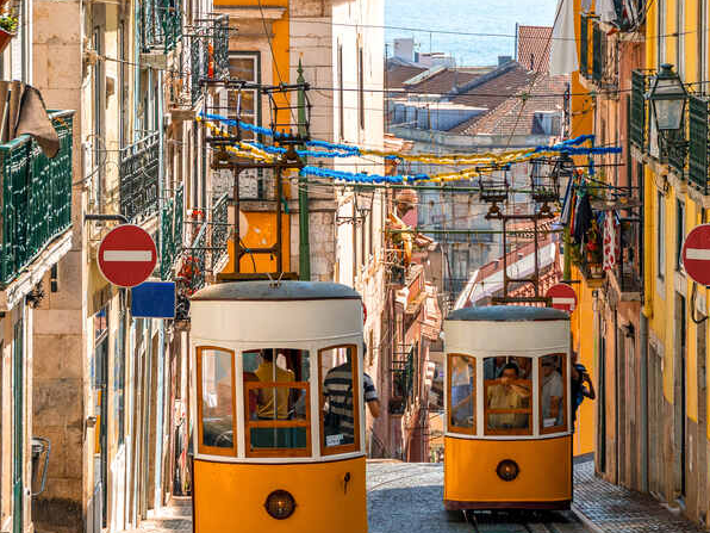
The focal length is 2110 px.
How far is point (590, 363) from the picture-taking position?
4300 centimetres

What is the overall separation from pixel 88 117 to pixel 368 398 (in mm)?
5689

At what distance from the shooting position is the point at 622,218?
31396mm

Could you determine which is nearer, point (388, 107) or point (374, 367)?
point (374, 367)

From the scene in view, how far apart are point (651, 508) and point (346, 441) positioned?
32.5 ft

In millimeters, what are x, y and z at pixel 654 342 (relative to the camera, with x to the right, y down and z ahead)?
(4208, 1071, 29639)

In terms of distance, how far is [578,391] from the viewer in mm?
24011

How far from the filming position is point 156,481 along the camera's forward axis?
2989 cm

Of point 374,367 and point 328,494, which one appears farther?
point 374,367

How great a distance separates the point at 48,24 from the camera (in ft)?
72.4

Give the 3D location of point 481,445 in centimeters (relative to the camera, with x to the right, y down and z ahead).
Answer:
(142, 200, 2370)

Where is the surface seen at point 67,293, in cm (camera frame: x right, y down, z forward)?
(-304, 29, 2235)

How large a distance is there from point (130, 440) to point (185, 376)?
298 inches

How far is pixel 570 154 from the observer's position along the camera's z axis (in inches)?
1317

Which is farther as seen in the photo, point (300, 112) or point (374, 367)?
point (374, 367)

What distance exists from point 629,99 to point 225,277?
14091mm

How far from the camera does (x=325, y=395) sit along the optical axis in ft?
58.9

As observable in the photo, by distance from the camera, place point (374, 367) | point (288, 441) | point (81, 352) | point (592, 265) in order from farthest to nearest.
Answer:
point (374, 367), point (592, 265), point (81, 352), point (288, 441)

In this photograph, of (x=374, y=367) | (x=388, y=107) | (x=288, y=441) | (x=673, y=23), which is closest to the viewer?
(x=288, y=441)

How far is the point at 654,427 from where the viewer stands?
97.7 ft

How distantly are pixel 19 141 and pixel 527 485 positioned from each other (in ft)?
32.5

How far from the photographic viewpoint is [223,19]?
3504 cm

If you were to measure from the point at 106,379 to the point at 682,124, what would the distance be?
23.9 feet
